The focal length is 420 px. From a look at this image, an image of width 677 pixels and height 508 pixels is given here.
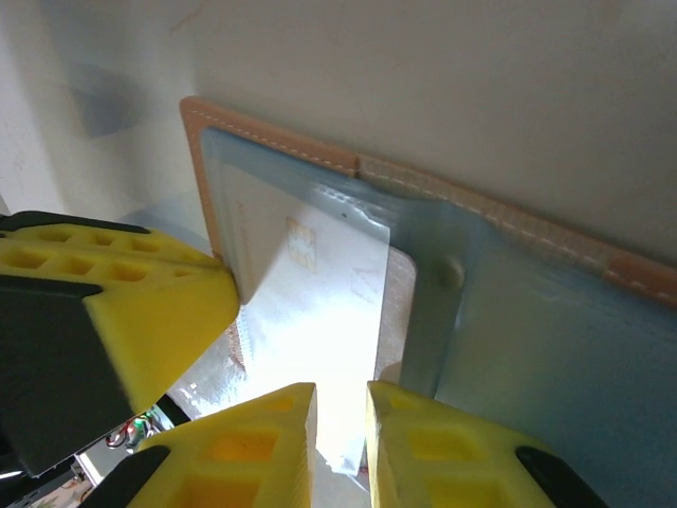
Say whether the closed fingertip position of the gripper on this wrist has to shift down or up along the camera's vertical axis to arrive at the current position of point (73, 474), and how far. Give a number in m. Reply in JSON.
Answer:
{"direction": "down", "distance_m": 0.141}

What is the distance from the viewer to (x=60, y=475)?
313 millimetres

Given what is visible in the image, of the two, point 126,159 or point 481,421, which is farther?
point 126,159

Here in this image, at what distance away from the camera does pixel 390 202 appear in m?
0.075

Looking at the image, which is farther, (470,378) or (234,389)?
(234,389)

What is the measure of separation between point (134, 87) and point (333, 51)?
3.51 inches

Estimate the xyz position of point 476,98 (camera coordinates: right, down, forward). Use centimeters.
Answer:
(2.1, -2.3, 6.1)

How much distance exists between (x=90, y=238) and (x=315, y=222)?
7.9cm

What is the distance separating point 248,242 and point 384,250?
4.8 cm

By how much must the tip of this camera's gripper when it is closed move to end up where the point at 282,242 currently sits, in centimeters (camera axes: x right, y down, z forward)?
(-1.4, -3.6, 0.8)

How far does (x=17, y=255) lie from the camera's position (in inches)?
4.19

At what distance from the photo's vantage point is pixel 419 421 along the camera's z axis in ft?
0.234

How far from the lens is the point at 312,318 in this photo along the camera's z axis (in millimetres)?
108

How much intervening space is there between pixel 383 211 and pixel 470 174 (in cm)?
1.7

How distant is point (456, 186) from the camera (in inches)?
2.71

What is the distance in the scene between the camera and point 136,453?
6.2cm

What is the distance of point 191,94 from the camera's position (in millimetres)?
113

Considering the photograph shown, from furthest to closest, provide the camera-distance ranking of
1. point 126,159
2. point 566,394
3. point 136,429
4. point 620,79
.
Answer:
point 136,429 → point 126,159 → point 566,394 → point 620,79

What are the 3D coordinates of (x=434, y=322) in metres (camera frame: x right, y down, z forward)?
(0.019, 0.013, 0.081)

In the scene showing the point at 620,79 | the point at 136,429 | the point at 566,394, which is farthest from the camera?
the point at 136,429

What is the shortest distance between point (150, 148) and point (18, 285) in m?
0.070

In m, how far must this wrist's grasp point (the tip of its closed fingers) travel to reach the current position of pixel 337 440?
0.045

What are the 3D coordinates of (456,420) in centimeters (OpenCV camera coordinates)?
(2.1, 2.9, 7.2)

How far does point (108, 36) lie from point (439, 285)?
0.428 feet

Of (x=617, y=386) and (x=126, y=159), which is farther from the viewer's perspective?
(x=126, y=159)

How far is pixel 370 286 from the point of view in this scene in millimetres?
87

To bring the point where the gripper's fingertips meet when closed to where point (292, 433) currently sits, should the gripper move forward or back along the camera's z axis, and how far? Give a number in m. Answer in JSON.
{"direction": "back", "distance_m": 0.026}
